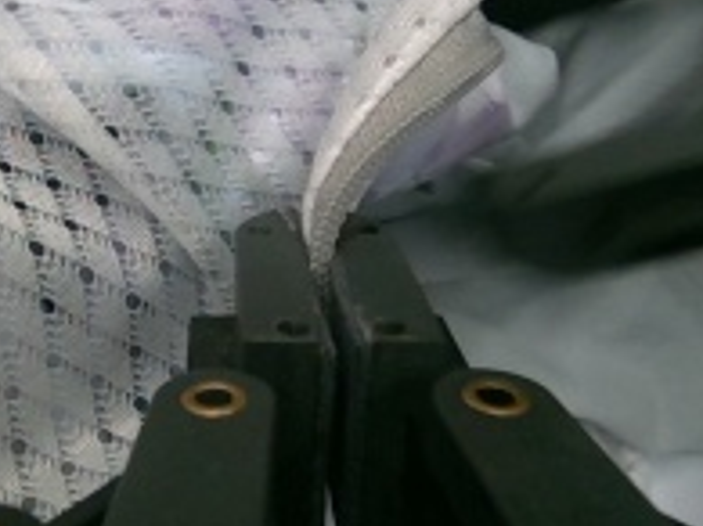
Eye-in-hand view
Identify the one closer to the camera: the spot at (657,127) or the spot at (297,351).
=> Should be the spot at (297,351).
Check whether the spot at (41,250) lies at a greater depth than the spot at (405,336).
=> Yep
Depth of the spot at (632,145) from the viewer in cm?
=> Depth: 13.1 cm.
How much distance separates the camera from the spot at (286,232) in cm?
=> Approximately 10.0 cm.
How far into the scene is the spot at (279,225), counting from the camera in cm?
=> 10.2 cm.
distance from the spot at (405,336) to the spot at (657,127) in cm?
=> About 7.7 cm.
